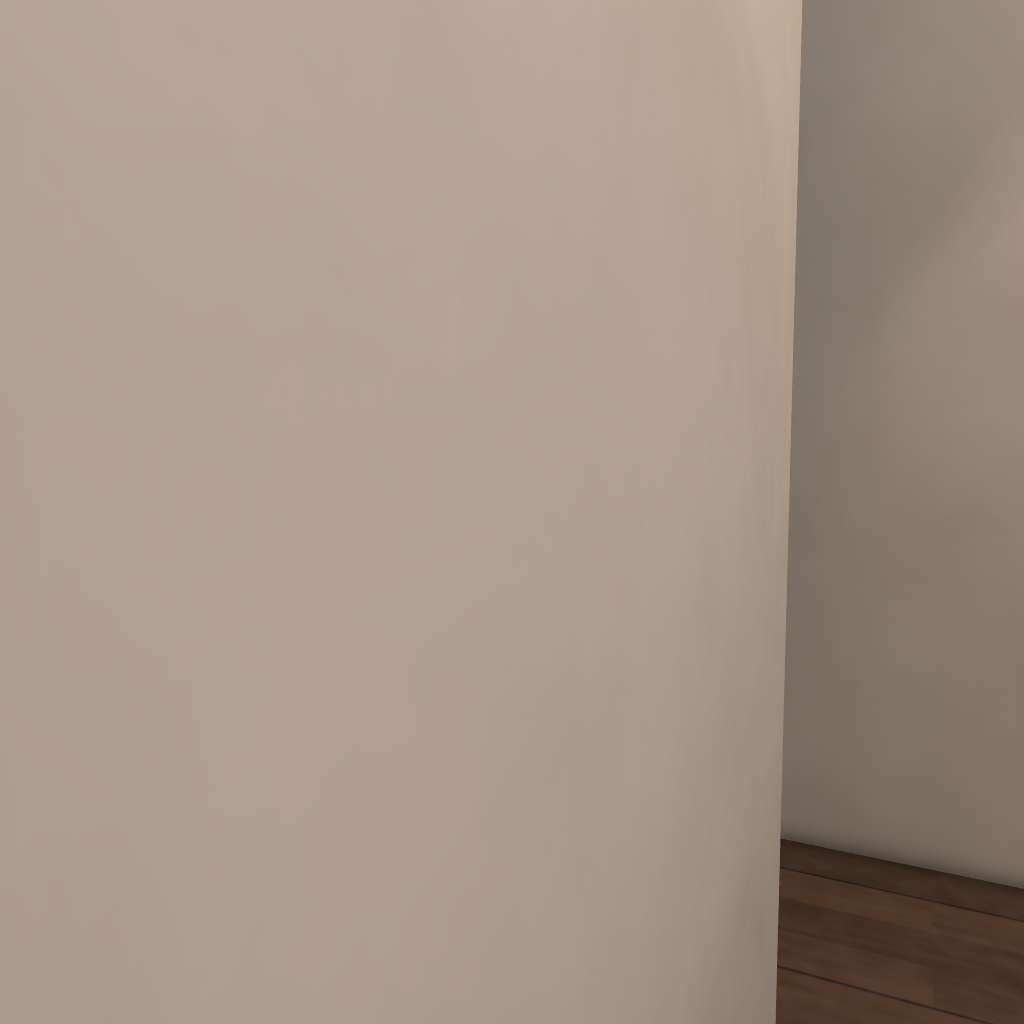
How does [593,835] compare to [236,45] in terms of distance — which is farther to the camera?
[593,835]

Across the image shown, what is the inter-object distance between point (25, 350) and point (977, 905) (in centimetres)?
150.5

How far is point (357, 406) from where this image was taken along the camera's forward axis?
0.197 metres

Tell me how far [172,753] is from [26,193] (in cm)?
9.6

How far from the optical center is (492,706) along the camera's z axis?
26.9 cm

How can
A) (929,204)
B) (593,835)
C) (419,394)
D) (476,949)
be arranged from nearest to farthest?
(419,394) → (476,949) → (593,835) → (929,204)

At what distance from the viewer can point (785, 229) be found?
0.776 metres

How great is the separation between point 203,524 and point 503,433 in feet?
0.417

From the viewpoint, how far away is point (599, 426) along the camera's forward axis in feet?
1.140

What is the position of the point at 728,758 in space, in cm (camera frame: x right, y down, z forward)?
(16.6, 18.9, 64.0)

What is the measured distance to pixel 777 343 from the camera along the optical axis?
0.764 meters

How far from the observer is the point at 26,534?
0.125m

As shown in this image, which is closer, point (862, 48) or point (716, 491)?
point (716, 491)

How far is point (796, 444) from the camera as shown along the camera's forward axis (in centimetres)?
133.8

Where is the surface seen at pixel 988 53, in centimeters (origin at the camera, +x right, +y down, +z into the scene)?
(65.7, -63.2, 114.9)

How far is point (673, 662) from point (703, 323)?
20.3 cm

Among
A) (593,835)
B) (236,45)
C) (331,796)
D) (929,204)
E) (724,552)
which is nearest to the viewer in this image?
(236,45)

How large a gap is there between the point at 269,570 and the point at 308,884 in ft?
0.243

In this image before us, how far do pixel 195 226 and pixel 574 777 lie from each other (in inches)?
10.27

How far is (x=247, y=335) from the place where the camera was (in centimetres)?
16.4

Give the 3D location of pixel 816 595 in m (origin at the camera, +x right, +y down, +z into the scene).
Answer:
(0.498, 0.136, 1.361)

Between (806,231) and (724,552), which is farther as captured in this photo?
(806,231)

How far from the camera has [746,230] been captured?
60.9 centimetres
